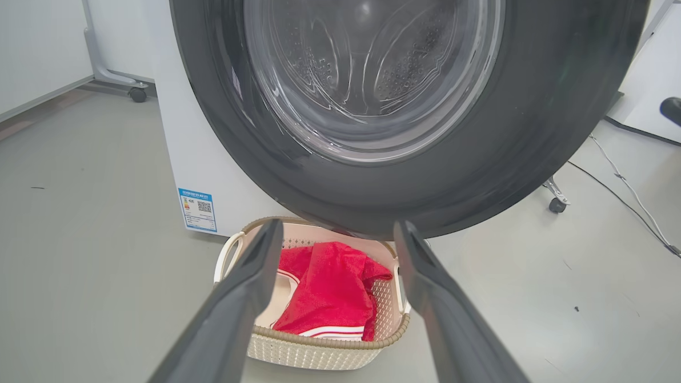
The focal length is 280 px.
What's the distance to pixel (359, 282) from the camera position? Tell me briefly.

Along the camera's viewing axis, pixel (359, 282) is 46.8 cm out.

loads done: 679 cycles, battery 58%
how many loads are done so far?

679 cycles

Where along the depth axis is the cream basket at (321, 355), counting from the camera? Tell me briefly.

The camera sees the cream basket at (321, 355) at a depth of 38.3 cm.

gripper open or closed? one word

open

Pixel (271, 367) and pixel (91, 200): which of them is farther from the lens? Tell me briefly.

Of pixel (271, 367) and pixel (91, 200), the more remote from the camera is pixel (91, 200).

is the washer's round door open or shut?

shut

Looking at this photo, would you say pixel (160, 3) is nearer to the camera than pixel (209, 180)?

yes

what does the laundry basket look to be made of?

woven-look plastic

